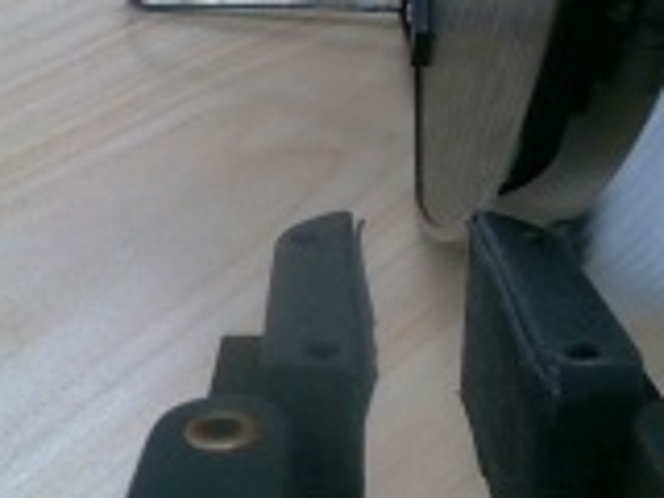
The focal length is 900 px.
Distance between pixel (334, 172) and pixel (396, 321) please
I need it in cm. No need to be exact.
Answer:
4 cm
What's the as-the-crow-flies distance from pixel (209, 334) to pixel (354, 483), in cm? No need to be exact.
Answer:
11 cm
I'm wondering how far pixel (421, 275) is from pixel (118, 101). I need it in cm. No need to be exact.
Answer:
8 cm
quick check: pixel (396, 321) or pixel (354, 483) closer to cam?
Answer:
Pixel (354, 483)
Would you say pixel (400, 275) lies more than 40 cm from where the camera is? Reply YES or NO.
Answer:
NO
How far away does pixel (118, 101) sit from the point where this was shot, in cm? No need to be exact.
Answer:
21 cm
